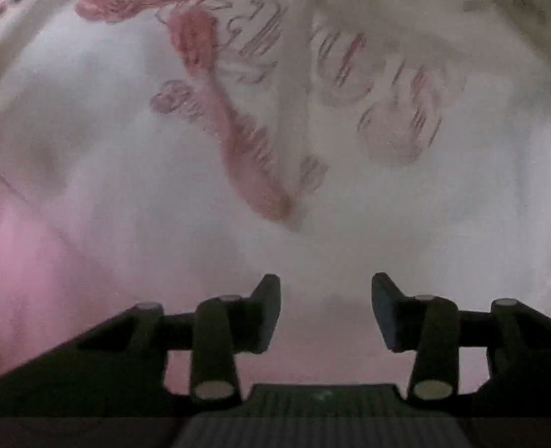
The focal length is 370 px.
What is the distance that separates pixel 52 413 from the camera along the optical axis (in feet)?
0.17

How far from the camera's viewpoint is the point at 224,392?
63 mm

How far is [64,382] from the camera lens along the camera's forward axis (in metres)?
0.06

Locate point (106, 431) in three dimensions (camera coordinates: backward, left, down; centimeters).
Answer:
(-5.0, 2.9, 3.3)

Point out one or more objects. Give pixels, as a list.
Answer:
- sweatshirt [268, 194]
- pink drawstring [238, 144]

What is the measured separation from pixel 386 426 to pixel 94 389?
52 mm

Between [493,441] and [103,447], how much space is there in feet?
0.20

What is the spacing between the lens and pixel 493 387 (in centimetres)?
5.4

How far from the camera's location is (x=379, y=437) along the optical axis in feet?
0.16

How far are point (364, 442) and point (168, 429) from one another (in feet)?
0.10

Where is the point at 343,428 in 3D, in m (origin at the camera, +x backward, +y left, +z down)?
(-0.050, -0.010, 0.031)

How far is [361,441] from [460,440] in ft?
0.05

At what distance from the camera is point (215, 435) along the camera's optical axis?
50 millimetres

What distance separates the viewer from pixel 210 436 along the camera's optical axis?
0.05 meters

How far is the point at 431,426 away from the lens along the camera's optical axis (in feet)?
0.16
